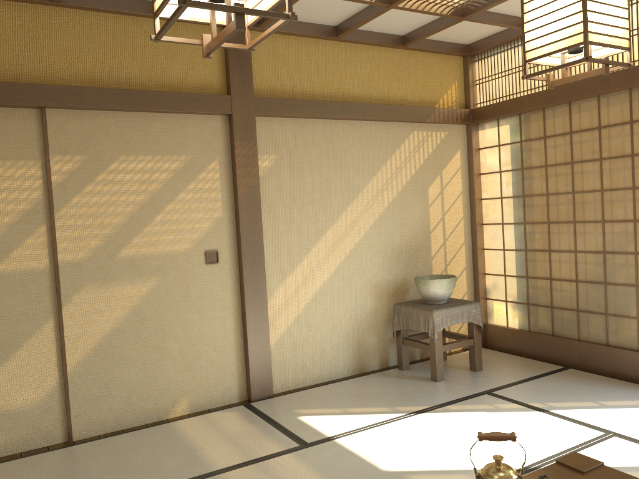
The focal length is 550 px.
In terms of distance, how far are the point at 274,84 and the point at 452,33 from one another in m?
1.79

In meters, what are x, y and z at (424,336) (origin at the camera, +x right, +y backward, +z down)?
(0.94, -5.00, 0.88)

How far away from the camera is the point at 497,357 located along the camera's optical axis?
5.12 metres

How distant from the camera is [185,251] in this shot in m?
4.11

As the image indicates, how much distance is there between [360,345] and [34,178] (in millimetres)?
2901

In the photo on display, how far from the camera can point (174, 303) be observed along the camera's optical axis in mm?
4070

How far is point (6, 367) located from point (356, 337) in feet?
8.81

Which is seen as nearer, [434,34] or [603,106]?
[603,106]

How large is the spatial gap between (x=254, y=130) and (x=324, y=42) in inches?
41.8

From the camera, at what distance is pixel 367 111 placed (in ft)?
15.8

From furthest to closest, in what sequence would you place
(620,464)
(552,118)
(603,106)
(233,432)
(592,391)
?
(552,118)
(603,106)
(592,391)
(233,432)
(620,464)

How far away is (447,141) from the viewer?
539 cm

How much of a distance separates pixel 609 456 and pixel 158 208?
3.25m

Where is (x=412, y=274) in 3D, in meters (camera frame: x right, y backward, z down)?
(0.87, -5.18, 0.32)

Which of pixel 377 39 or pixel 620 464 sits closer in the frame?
pixel 620 464

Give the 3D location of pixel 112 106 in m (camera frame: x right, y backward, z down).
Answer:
(-1.41, -3.77, -0.91)

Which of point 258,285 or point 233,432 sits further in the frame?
point 258,285

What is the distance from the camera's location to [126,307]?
3.90 m

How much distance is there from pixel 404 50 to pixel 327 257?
2.07 m

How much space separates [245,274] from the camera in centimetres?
426

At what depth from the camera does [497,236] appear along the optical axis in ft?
17.7

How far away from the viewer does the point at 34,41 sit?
3.59 m

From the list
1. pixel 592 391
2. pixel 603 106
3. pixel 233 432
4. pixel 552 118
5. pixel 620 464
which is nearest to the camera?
pixel 620 464
